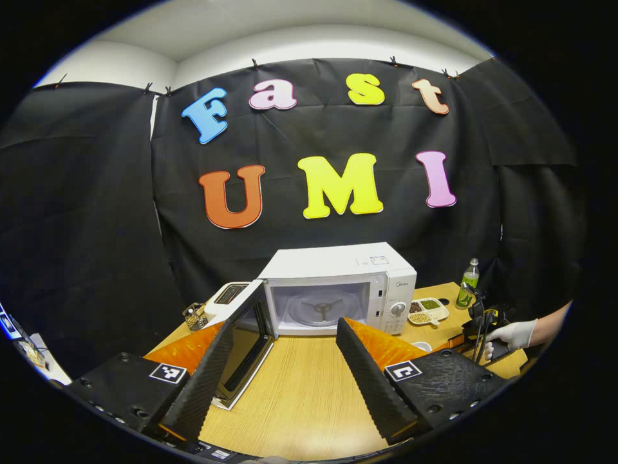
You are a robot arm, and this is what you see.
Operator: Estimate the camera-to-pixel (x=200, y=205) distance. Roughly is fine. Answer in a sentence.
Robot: I'd say 856mm.
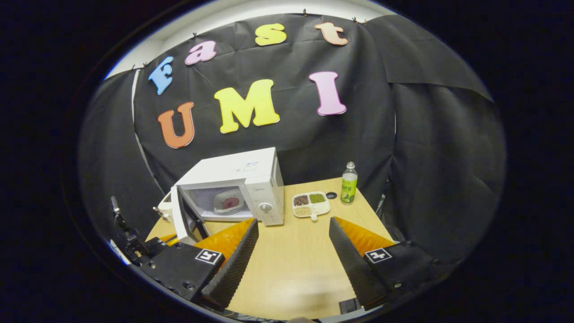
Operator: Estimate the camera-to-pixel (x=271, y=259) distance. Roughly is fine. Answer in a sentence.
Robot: I'd say 376mm.
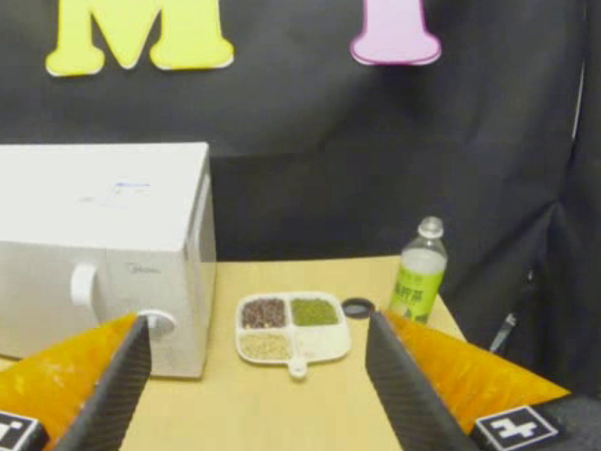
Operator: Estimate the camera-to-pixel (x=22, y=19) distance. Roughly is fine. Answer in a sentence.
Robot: I'd say 636mm.
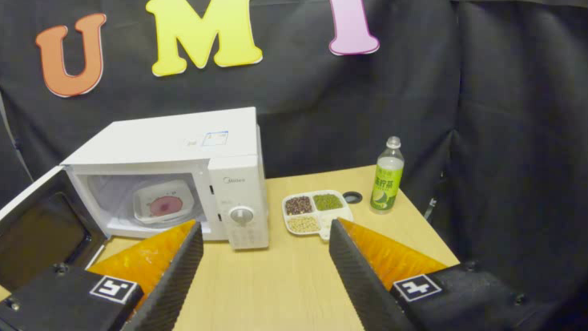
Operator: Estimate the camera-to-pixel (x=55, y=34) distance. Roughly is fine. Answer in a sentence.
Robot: I'd say 479mm.
